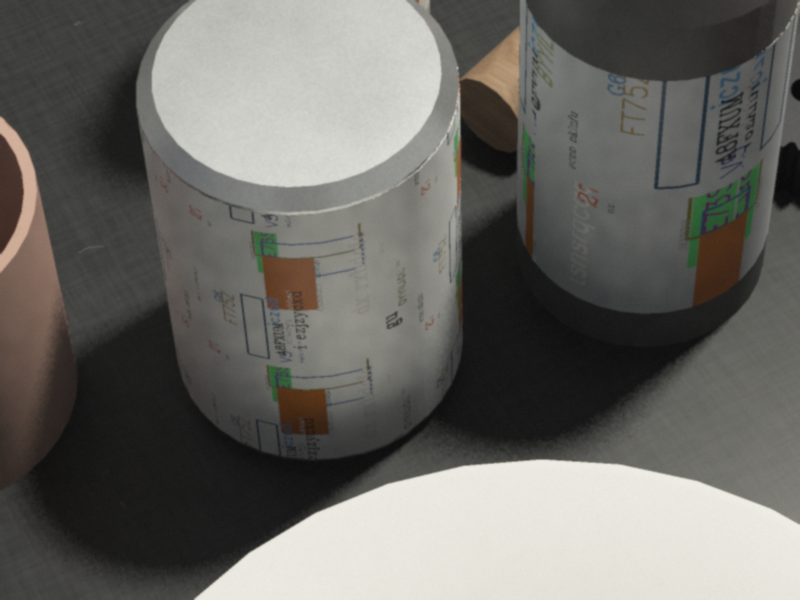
Seen from the camera, pixel (61, 420) lies at a depth of 685 mm.
The vector from the can @ (307, 216) to pixel (313, 123) has a length of 23 mm.
Pixel (337, 41) is at a depth of 618 mm.
